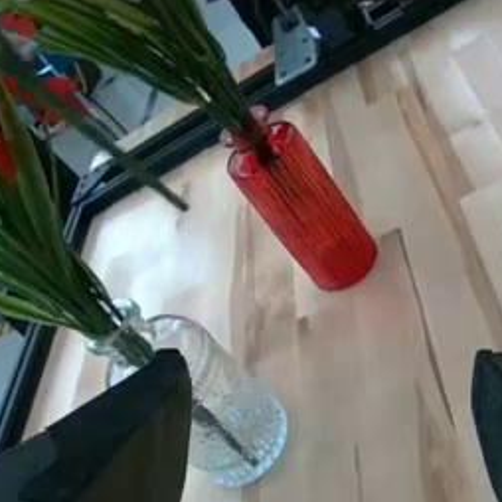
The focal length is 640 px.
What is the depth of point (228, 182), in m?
0.64
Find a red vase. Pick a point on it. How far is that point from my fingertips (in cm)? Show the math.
Where the fingertips would meet: at (335, 377), depth ≈ 11.0 cm
Red vase: at (301, 208), depth ≈ 40.5 cm
Forward = object depth - fingertip depth = 40.5 - 11.0 = 29.5 cm
Right of the fingertips ≈ 0.6 cm
Down from the fingertips ≈ -5.5 cm
Distance = √(forward² + right² + down²) = √(29.5² + 0.6² + (-5.5)²) = 30.0 cm
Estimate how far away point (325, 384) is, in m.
0.40
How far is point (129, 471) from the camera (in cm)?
7.4
